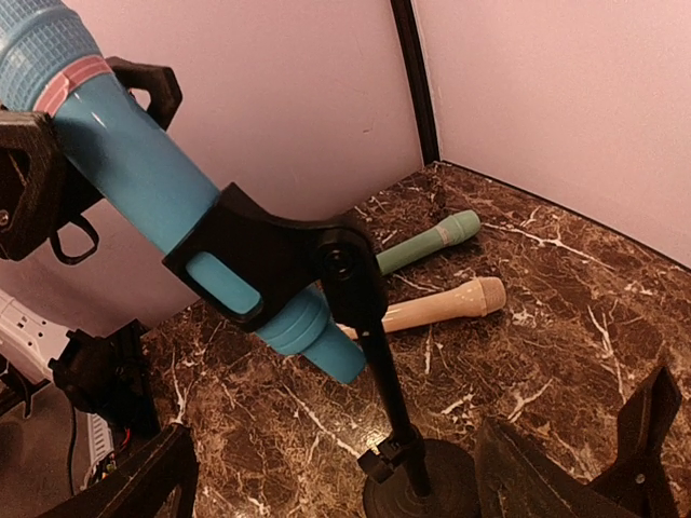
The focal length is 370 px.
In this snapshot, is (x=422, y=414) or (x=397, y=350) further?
(x=397, y=350)

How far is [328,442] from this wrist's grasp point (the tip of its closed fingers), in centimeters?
30.9

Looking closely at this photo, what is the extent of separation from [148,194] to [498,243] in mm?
524

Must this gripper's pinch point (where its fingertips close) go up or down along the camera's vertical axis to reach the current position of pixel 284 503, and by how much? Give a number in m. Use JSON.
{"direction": "down", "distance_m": 0.198}

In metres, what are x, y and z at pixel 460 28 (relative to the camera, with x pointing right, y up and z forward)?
(0.226, 0.418, 0.554)

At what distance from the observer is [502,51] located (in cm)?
51.2

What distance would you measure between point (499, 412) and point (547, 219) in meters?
0.350

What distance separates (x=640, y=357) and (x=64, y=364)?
0.677 m

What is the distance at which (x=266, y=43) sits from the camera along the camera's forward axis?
540mm

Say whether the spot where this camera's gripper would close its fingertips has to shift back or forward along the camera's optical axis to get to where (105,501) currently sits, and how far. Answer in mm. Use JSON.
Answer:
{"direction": "back", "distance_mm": 41}

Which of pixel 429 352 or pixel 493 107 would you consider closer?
pixel 429 352

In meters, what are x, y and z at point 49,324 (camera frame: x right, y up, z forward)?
(-0.354, -0.080, 0.359)

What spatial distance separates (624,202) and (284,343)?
585mm

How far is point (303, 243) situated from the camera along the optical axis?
0.426 ft

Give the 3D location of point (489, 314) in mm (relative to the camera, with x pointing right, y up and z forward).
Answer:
(195, -69, 438)

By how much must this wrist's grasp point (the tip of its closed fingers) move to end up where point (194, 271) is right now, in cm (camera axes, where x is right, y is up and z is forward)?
(-5.0, 4.8, 3.1)

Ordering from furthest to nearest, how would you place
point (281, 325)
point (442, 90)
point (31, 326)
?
point (442, 90) > point (31, 326) > point (281, 325)

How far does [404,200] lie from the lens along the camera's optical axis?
2.262ft

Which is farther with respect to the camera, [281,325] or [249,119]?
[249,119]

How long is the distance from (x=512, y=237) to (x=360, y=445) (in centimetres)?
38.2

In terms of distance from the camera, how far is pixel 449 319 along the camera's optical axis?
45.1 cm

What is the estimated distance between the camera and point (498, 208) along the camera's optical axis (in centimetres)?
59.4

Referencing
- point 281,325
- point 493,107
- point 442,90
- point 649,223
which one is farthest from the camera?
point 442,90

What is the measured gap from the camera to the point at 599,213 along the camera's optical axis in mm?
512

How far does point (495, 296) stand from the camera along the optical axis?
1.353 ft

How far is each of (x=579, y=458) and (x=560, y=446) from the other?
2.4 centimetres

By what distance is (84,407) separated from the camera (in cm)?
36.3
